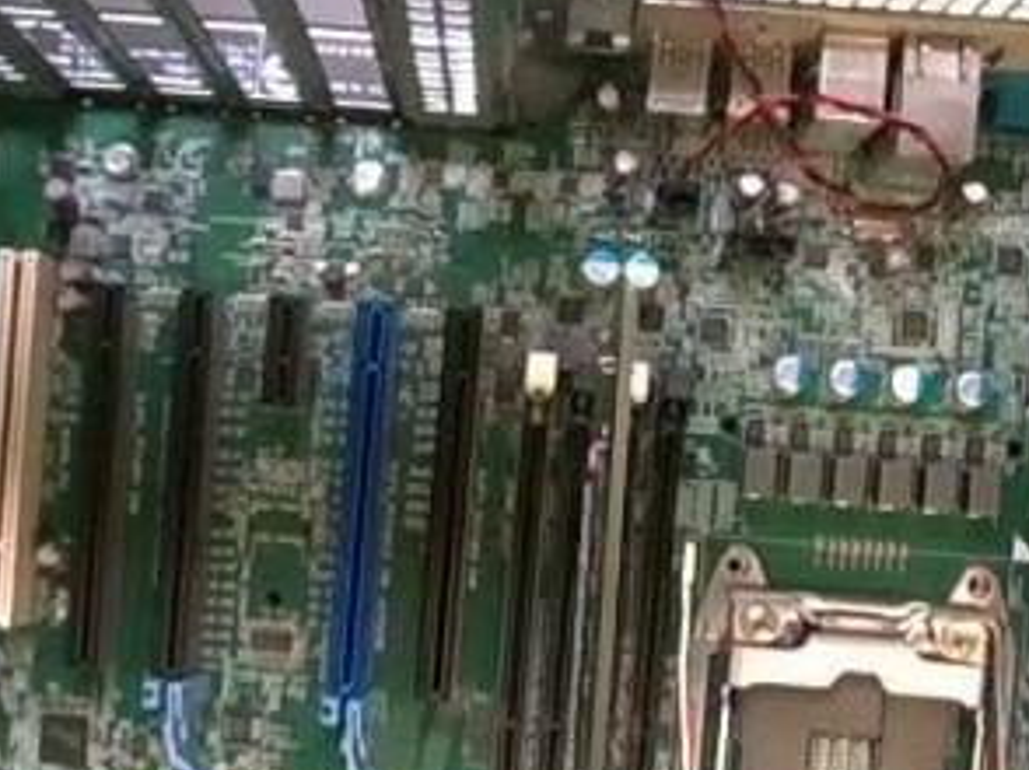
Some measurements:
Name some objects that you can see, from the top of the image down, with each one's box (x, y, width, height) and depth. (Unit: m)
black RAM slot: [70, 284, 63, 392]; 0.314 m
black RAM slot: [154, 287, 70, 389]; 0.312 m
black RAM slot: [259, 294, 53, 116]; 0.314 m
black RAM slot: [420, 308, 63, 392]; 0.315 m

